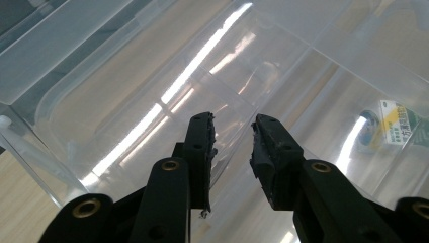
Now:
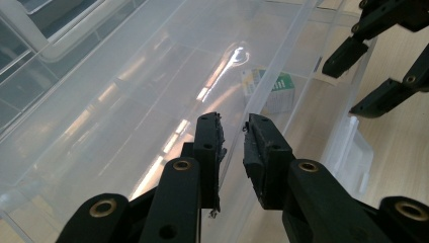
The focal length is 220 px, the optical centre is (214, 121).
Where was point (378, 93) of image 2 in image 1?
moved
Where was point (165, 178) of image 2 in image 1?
on the gripper
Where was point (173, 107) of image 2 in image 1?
hidden
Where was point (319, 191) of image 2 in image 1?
on the gripper
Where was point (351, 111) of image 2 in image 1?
moved
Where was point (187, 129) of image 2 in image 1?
hidden
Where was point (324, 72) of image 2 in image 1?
moved
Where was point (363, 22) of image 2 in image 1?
moved
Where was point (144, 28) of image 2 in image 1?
out of view
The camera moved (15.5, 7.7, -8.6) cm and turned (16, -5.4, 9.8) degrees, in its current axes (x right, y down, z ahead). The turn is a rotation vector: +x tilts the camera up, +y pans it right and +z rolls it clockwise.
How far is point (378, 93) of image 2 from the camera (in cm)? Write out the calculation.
Match in image 1: it moved, so can't triangulate
Depth by eye ≈ 17.0 cm
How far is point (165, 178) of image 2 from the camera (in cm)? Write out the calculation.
Match in image 1: it moves with the camera, so can't triangulate
Depth by eye ≈ 6.7 cm
